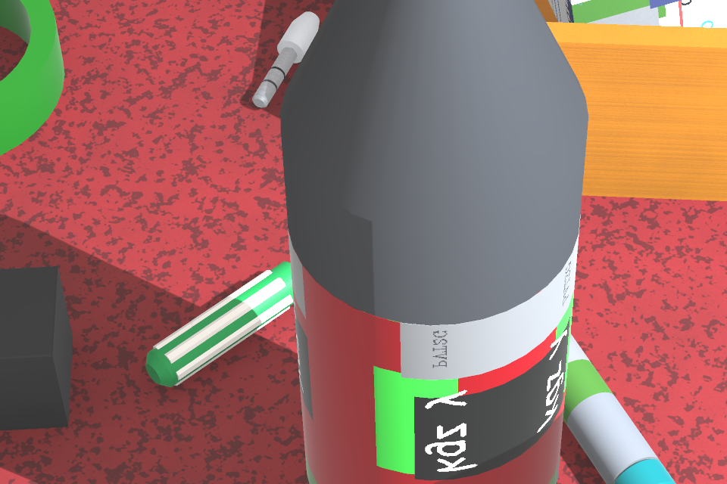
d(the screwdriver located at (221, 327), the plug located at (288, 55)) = 13.9 cm
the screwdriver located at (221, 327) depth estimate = 67.5 cm
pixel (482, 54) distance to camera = 45.5 cm
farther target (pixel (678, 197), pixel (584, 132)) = pixel (678, 197)
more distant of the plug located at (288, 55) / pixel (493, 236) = the plug located at (288, 55)
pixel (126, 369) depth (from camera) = 68.1 cm
